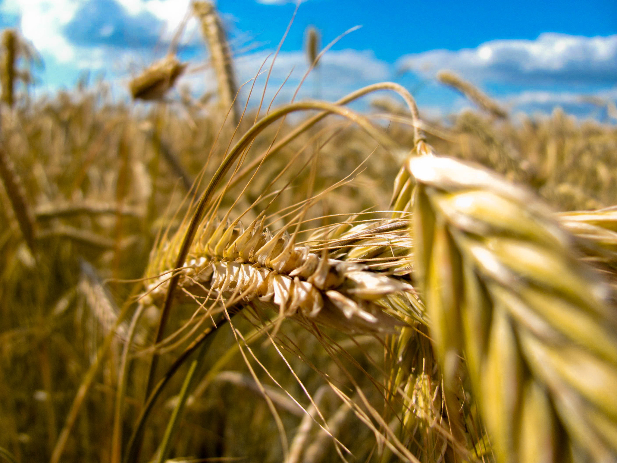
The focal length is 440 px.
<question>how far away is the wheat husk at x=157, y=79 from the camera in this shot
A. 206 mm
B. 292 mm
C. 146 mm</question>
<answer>B</answer>
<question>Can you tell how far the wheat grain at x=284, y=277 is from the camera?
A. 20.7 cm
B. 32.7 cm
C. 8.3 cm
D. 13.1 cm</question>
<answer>D</answer>
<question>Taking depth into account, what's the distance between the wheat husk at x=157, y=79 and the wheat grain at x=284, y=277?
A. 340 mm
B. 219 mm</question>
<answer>B</answer>
